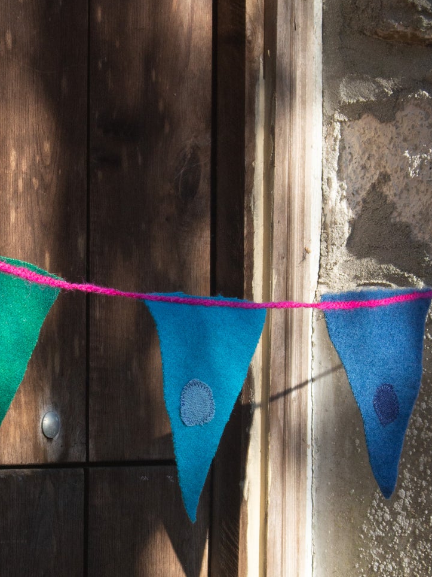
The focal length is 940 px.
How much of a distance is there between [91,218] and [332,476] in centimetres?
55

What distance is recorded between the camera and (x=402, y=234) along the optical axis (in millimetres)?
1450

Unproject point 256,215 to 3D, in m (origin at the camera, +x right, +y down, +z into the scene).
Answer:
(0.06, -0.12, 1.49)

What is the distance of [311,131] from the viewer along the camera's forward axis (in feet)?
4.98

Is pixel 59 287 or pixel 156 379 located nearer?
pixel 59 287

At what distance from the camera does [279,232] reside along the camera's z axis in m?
1.48

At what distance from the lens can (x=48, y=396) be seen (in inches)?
52.8

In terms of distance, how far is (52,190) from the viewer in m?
1.36

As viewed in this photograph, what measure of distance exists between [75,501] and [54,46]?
2.20 feet

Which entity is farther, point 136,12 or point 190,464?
point 136,12

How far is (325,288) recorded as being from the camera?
1510mm

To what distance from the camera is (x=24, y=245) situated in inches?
52.3

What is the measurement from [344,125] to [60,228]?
1.62ft

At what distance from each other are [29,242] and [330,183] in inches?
19.8

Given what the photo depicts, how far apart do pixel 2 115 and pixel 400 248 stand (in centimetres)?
62

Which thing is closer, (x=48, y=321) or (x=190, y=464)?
(x=190, y=464)

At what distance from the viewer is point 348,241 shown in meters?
1.51

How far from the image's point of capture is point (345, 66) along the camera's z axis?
5.00 ft

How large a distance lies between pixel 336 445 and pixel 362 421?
0.16 metres

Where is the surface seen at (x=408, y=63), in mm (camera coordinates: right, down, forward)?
(294, -344, 1475)

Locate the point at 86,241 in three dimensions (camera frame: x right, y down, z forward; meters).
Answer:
(-0.19, -0.07, 1.39)
